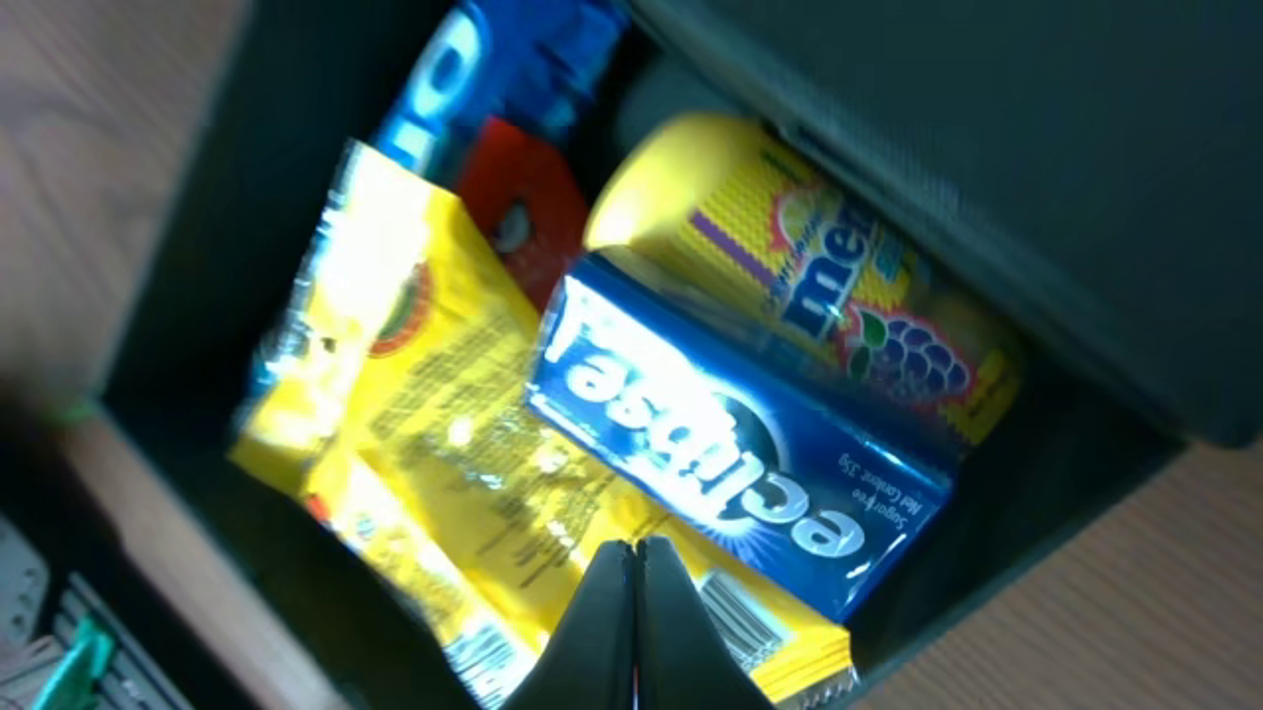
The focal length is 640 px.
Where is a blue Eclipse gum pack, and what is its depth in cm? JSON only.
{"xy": [800, 472], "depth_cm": 11.5}
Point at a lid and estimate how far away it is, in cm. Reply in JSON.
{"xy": [1040, 127], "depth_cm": 9.5}
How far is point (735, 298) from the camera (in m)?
0.133
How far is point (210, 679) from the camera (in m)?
0.321
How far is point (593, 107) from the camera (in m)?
0.193
